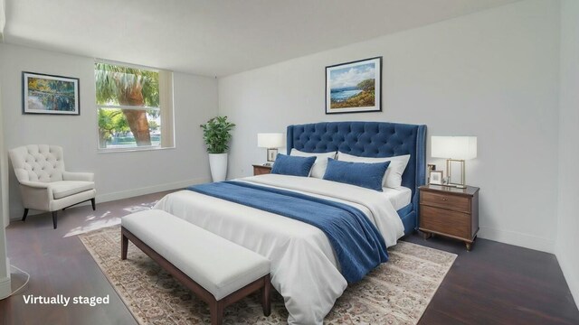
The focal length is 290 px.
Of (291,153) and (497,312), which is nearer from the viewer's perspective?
(497,312)

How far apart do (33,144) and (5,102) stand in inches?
25.3

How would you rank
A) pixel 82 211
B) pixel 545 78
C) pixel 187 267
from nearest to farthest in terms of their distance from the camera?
pixel 187 267 < pixel 545 78 < pixel 82 211

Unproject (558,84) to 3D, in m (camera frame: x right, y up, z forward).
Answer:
(2.52, 0.73, 2.71)

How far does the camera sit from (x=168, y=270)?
205 cm

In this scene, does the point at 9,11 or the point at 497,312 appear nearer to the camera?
the point at 497,312

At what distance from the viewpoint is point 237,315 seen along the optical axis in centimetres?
192

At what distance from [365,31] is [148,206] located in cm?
414

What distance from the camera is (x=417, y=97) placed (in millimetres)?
3623

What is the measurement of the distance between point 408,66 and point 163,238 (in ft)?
11.1

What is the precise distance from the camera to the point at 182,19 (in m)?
3.20

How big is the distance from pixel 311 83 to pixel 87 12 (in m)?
3.01

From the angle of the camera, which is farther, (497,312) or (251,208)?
(251,208)

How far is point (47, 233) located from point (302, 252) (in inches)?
134

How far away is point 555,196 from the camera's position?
9.18 ft

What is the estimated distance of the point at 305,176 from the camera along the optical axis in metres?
4.04

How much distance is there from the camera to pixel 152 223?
250 cm

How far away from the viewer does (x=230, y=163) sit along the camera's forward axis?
6.46m

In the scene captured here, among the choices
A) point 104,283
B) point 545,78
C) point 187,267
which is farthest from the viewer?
point 545,78

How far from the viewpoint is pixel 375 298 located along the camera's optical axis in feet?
6.94

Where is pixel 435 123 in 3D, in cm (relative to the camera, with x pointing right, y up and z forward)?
(176, 47, 349)

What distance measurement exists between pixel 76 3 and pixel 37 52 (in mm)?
2194

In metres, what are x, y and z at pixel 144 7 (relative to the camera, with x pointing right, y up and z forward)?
(-1.45, 1.55, 2.91)
